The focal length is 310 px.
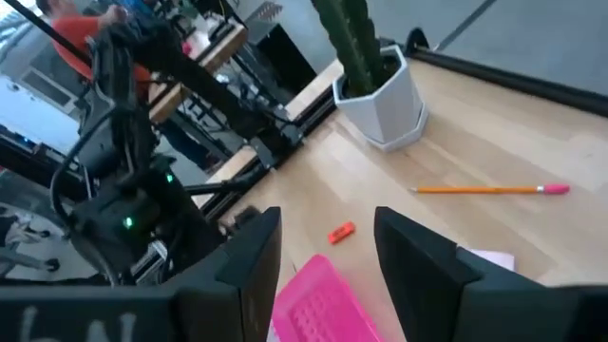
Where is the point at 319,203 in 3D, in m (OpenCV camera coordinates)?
(0.030, 0.063, 0.621)

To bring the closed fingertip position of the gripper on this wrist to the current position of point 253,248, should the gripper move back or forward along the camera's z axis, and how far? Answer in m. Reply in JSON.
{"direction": "back", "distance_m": 0.036}

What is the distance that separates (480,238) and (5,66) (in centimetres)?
518.5

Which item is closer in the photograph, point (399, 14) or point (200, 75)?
point (200, 75)

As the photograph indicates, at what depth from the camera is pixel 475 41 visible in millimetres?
1976

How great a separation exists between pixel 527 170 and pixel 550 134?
6.5cm

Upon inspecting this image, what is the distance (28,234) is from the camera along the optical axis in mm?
3759

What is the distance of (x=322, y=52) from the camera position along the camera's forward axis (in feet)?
9.563

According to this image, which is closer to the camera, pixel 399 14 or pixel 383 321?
pixel 383 321

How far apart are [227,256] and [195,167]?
2704mm

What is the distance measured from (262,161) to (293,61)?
2.153 meters

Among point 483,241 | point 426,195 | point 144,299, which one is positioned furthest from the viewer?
point 426,195

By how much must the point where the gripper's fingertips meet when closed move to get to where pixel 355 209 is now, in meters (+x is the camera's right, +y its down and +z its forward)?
(0.082, 0.049, 0.450)

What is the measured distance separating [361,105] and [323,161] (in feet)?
0.684

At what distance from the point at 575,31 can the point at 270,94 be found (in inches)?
82.34

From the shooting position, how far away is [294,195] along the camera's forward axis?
0.682 meters

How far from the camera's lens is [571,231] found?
353 mm

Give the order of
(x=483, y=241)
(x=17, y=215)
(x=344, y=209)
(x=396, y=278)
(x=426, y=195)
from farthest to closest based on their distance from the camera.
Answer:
1. (x=17, y=215)
2. (x=344, y=209)
3. (x=426, y=195)
4. (x=483, y=241)
5. (x=396, y=278)

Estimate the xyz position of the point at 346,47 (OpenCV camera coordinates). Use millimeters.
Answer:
(65, -197, 482)

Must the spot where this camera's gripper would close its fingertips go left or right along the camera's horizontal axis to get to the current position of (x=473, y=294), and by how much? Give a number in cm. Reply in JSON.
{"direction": "right", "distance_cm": 2.1}

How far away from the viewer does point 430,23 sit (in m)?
2.368

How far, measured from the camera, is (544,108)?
0.456 meters

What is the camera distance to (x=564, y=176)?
0.390 meters

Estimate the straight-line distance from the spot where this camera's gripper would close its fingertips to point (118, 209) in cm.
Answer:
27.2

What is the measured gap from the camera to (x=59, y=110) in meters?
4.012

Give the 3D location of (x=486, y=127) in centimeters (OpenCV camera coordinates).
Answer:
(29.5, -7.2, 49.5)

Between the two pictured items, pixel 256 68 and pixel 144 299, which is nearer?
pixel 144 299
